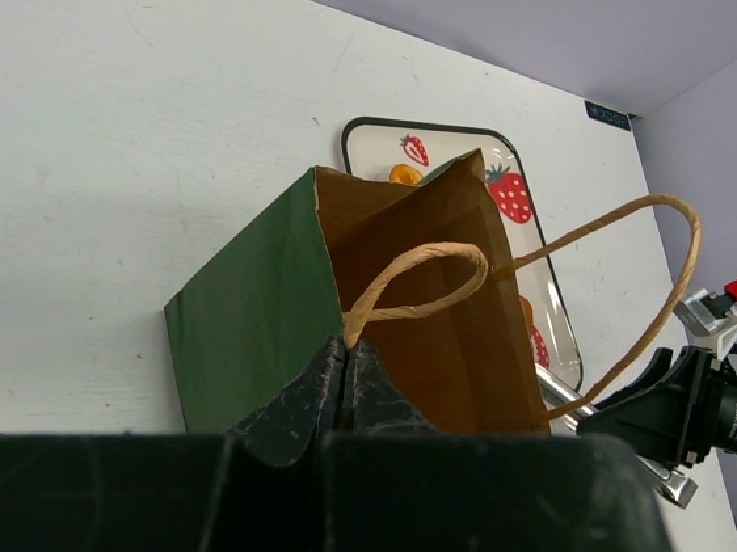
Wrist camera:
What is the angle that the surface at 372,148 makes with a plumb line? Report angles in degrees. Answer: 89 degrees
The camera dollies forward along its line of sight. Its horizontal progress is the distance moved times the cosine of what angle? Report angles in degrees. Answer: 56 degrees
